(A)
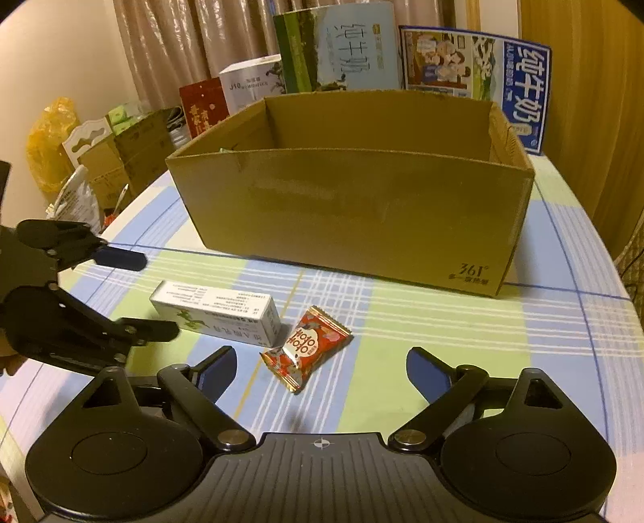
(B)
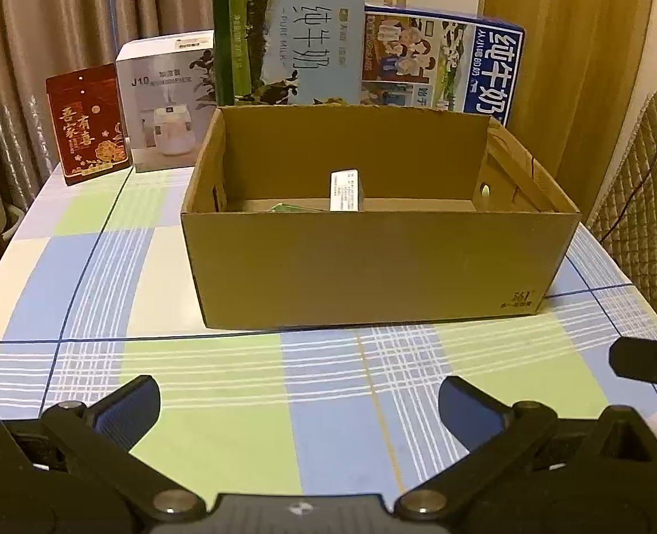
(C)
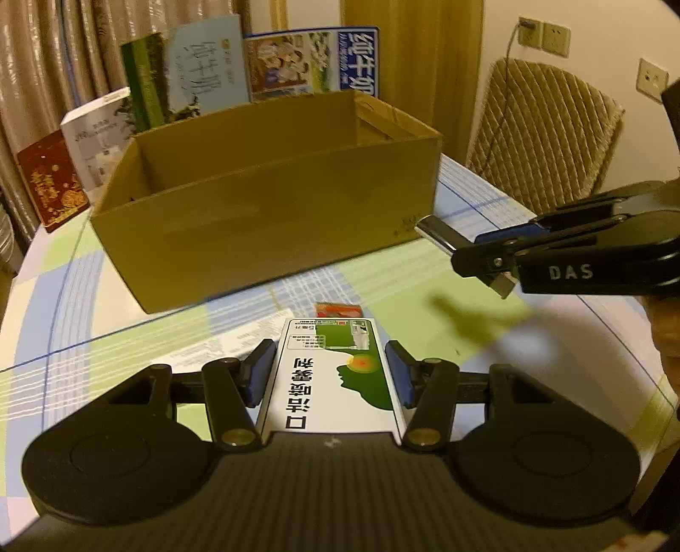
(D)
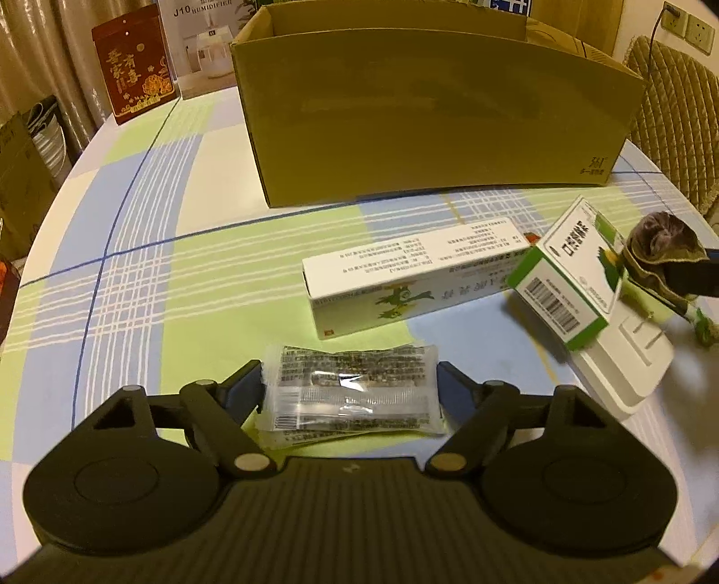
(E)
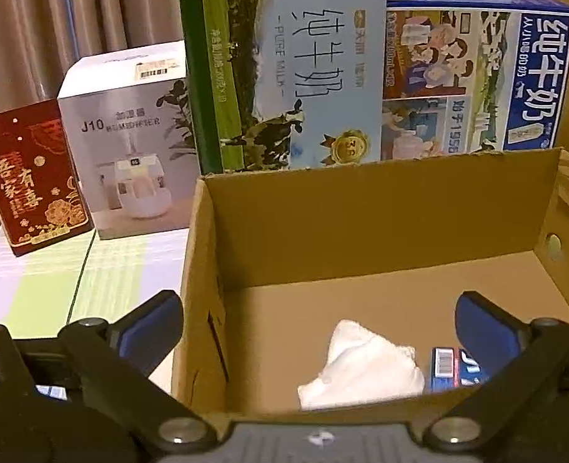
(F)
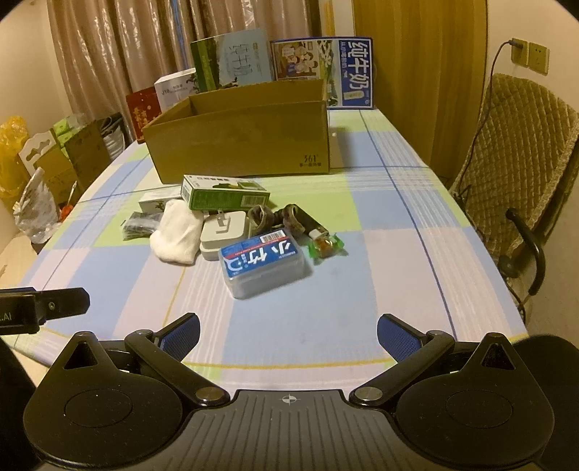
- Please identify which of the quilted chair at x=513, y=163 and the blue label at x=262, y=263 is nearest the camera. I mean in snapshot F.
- The blue label
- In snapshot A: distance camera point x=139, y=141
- Around 1.013 m
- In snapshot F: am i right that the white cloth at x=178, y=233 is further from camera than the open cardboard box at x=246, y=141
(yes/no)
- No
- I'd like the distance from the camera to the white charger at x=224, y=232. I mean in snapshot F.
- Around 0.322 m
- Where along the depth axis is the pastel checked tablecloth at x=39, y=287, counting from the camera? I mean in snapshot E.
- Around 0.458 m
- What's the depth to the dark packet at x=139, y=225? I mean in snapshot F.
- Around 0.373 m
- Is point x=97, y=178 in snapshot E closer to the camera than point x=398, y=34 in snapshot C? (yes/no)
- Yes
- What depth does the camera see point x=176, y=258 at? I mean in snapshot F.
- Around 0.325 m
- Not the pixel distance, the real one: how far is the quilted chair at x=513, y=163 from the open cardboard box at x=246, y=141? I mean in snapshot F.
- Around 0.751 m
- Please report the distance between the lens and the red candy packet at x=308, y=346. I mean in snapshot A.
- Around 0.226 m
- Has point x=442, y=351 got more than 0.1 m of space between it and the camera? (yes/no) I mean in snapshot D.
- Yes
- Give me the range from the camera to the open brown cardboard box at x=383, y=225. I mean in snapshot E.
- Around 0.412 m
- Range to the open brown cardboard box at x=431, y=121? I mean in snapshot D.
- Around 0.200 m
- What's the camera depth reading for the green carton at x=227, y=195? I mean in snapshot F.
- Around 0.345 m
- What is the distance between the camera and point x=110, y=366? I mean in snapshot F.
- Around 0.058 m
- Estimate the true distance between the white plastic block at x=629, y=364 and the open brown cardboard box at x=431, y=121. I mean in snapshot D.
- Around 0.193 m
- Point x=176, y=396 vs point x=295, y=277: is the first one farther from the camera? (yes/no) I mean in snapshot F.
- No
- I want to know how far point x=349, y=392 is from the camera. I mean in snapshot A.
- Around 0.210 m
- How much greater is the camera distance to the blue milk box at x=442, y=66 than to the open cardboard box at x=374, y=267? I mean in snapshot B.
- Around 0.262 m
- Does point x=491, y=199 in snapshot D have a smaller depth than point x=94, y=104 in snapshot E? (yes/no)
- Yes
